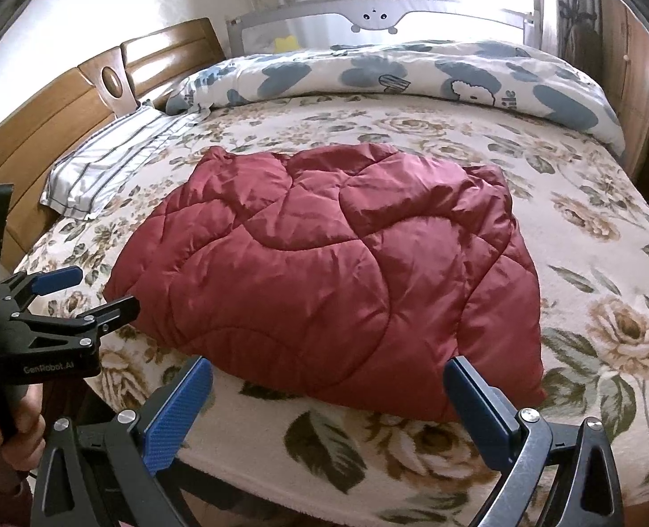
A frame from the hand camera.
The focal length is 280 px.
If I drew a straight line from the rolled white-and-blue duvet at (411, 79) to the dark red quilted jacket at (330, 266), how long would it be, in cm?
Close to 78.6 centimeters.
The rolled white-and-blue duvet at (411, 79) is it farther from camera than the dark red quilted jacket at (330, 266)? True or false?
true
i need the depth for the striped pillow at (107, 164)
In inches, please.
The depth is 26.8 inches.
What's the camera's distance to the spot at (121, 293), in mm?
Roughly 237 millimeters from the viewpoint.
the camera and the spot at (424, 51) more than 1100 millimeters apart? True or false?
false
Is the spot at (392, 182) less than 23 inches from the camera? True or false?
true
